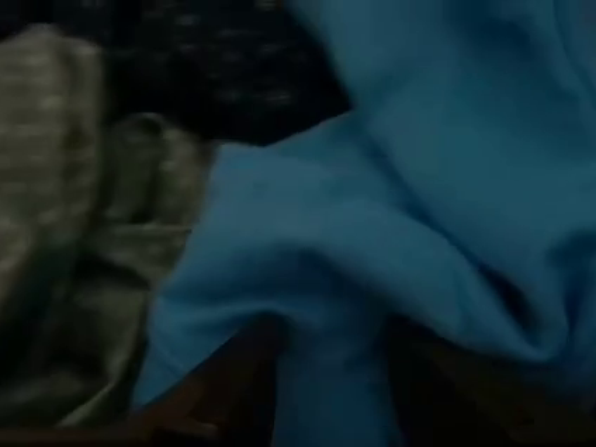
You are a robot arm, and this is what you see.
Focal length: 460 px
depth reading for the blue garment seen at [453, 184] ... 9.4 cm
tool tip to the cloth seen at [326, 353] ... 0.8 cm
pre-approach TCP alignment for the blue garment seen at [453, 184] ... right by 2.1 cm and up by 3.7 cm
